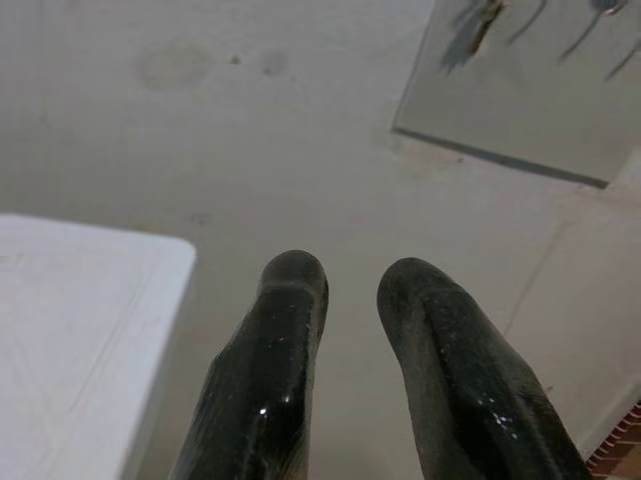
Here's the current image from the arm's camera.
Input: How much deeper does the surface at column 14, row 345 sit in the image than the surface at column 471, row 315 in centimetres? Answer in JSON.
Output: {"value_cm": 18.9}
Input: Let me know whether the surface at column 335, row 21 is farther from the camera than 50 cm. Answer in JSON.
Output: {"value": false}
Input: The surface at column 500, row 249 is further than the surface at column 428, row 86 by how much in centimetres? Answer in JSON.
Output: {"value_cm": 11.0}
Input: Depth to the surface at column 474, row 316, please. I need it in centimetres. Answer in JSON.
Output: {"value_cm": 7.1}
